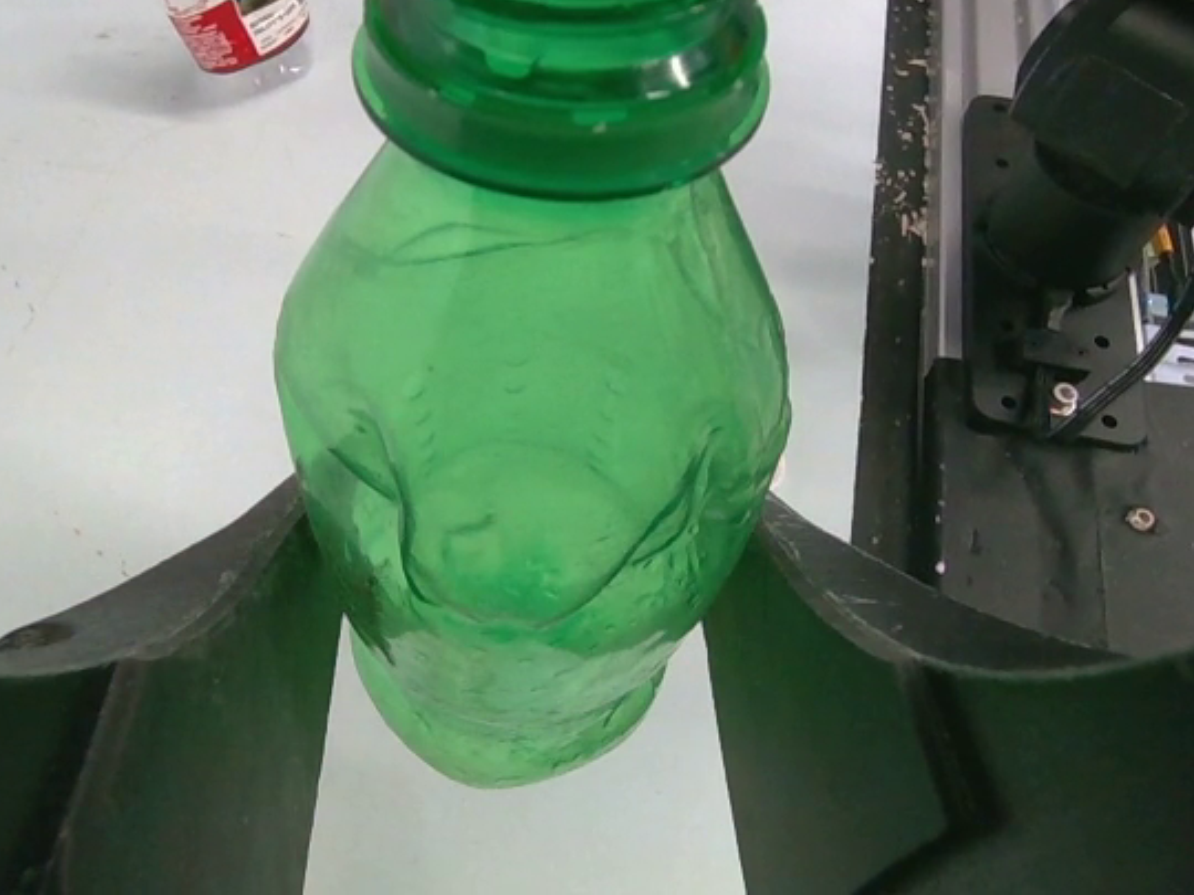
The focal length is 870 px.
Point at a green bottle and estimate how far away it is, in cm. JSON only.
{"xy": [531, 343], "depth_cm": 8.0}
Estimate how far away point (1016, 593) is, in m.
0.33
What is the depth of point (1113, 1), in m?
0.29
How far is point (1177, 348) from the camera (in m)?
0.38
